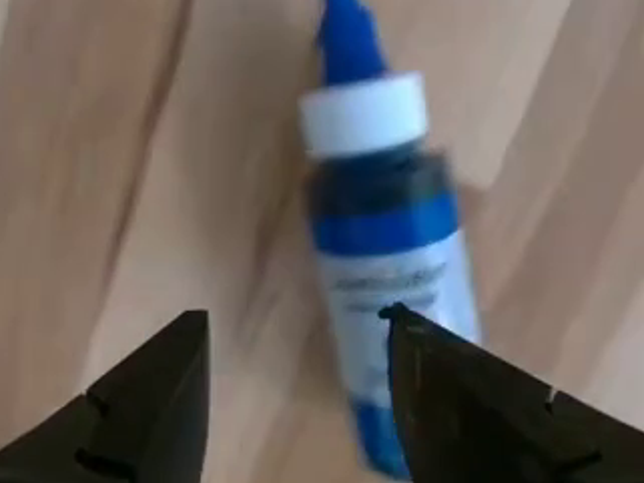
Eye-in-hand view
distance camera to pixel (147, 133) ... 16cm.
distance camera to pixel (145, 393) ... 7cm.
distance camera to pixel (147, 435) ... 6cm.
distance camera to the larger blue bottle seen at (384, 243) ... 14cm.
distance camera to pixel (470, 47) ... 17cm.
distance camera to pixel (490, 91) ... 17cm.
